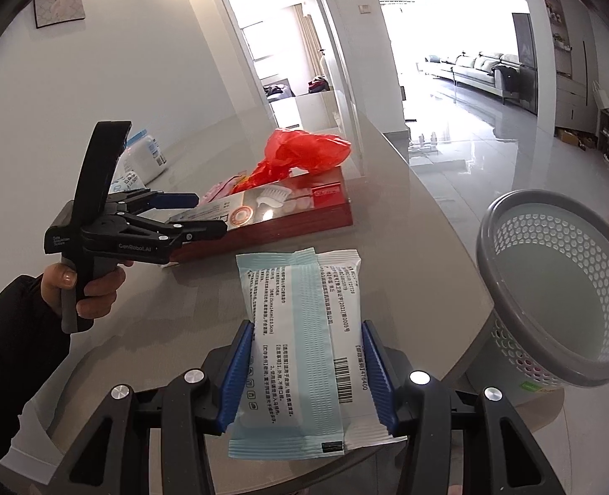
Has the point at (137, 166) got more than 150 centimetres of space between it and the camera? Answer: no
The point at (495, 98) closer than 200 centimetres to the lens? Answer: no
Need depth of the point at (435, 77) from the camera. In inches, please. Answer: 175.4 inches
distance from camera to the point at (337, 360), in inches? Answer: 4.1 inches
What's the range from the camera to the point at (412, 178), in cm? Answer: 28.7 centimetres
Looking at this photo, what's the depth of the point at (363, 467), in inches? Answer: 22.1 inches
